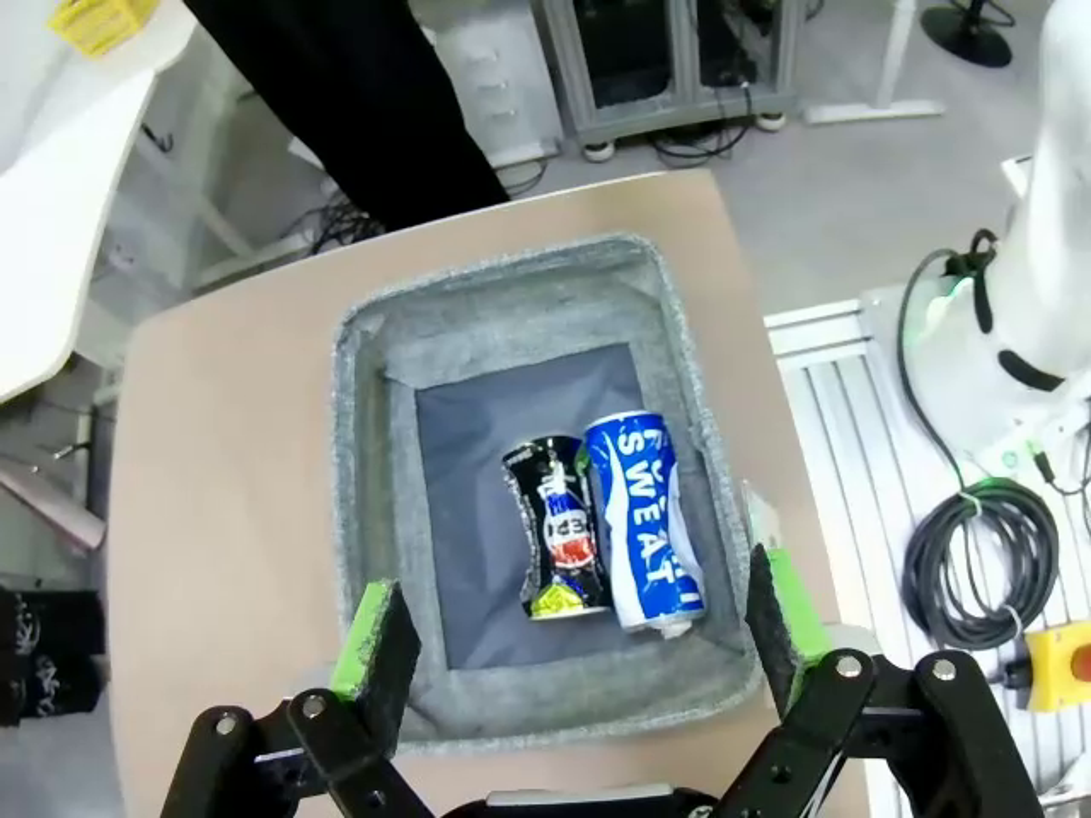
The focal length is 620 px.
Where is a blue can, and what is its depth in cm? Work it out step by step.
Pixel: (646, 542)
Endpoints: (627, 413), (665, 637)
Apparent span = sqrt((665 - 627)**2 + (637 - 413)**2) = 227 px
True span ~ 13.2 cm
Depth = focal length * true span / apparent span = 620 * 13.2 / 227 = 36.1 cm
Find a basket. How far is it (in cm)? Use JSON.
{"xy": [513, 302], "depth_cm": 42.8}
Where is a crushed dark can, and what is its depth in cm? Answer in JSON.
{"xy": [558, 530], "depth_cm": 35.2}
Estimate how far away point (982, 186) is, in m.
1.373
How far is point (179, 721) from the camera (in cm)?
39.9
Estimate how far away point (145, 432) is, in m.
0.503
